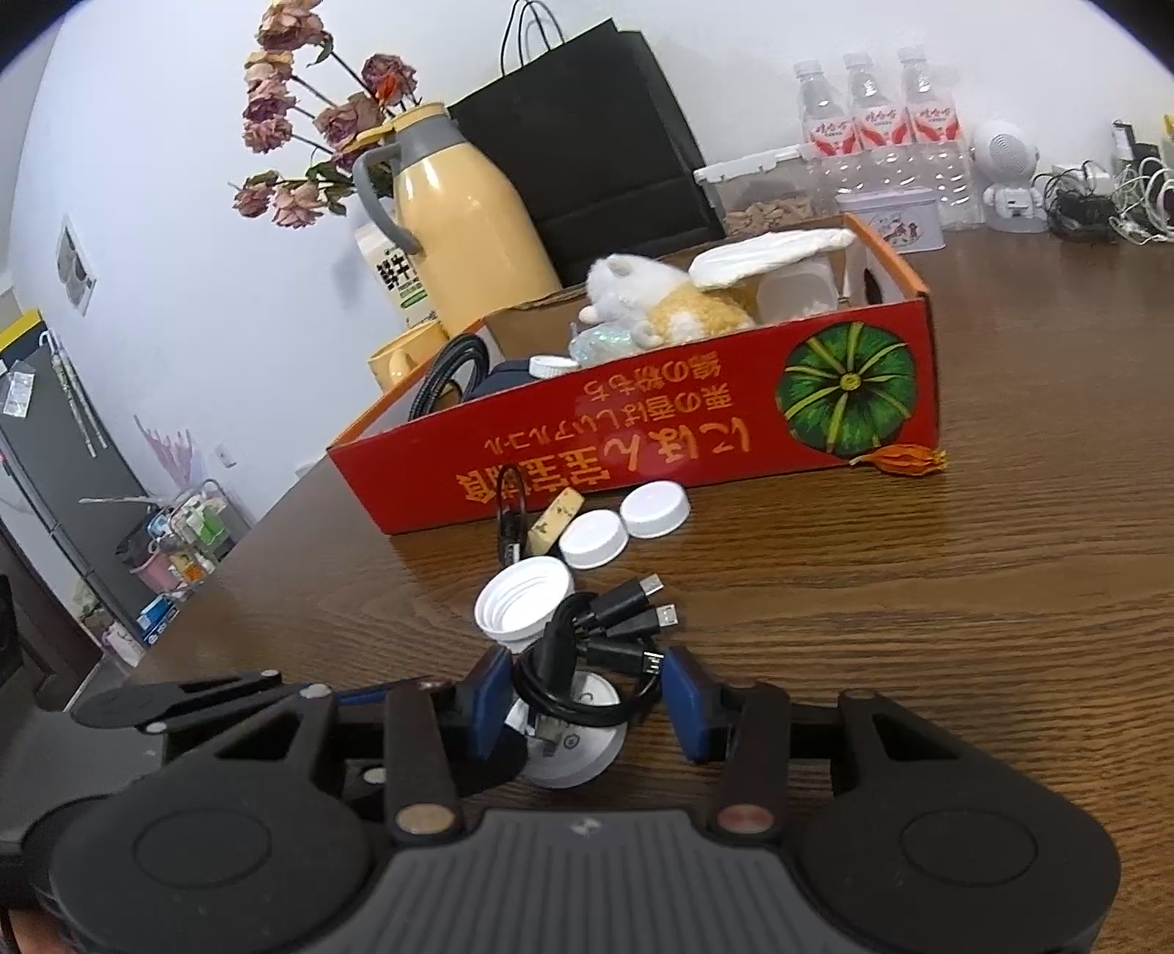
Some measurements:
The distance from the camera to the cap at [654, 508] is 0.236 m.
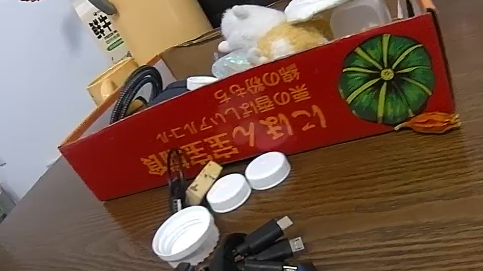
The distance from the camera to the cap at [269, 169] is 0.247 m.
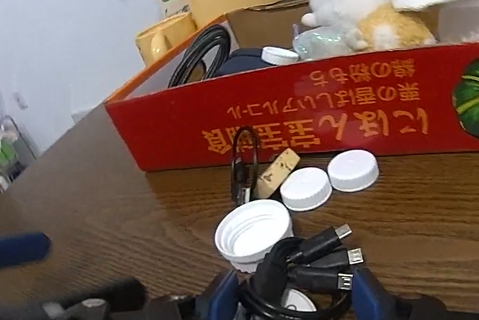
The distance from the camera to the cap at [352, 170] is 0.229 m.
